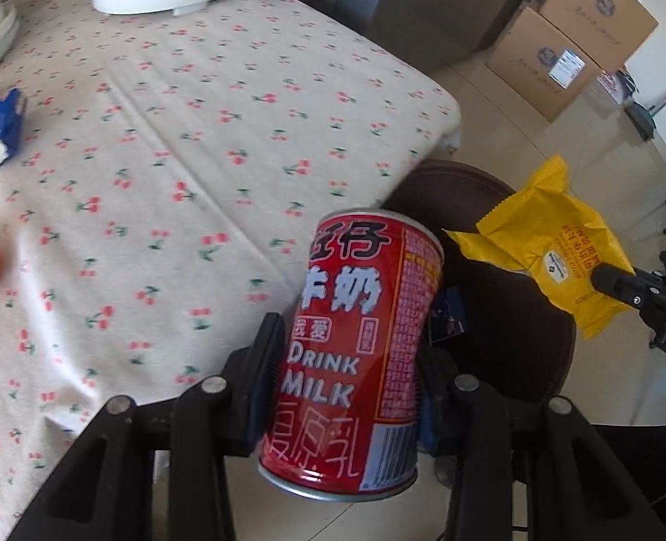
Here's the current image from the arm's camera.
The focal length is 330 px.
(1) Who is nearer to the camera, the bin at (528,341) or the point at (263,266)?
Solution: The point at (263,266).
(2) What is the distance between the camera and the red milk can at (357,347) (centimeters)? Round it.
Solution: Looks like 9 cm.
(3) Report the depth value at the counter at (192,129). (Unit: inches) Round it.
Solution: Roughly 8 in from the viewpoint.
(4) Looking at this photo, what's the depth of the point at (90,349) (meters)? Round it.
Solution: Approximately 0.13 m.
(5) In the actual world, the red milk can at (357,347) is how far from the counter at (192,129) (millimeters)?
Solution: Best guess: 193 mm.
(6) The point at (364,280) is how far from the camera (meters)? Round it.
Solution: The camera is 0.09 m from the point at (364,280).
